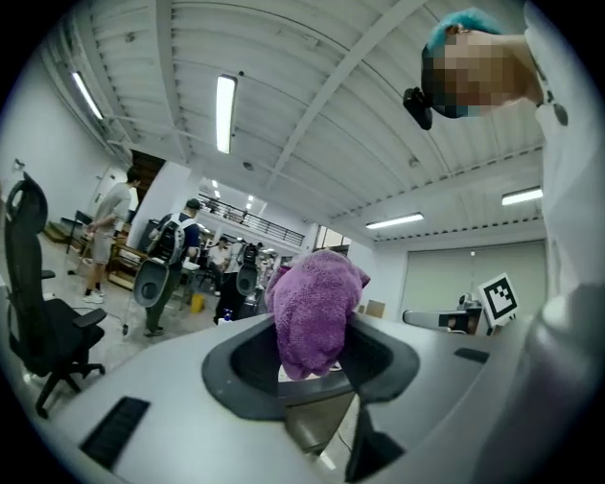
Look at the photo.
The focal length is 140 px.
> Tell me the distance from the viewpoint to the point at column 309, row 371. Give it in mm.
79 mm
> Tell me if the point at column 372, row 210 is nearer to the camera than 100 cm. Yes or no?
no
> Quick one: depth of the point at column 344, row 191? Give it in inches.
104.5 in
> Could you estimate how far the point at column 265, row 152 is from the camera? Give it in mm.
2170 mm
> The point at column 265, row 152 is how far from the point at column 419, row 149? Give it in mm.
2234 mm
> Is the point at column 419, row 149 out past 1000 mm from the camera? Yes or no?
yes
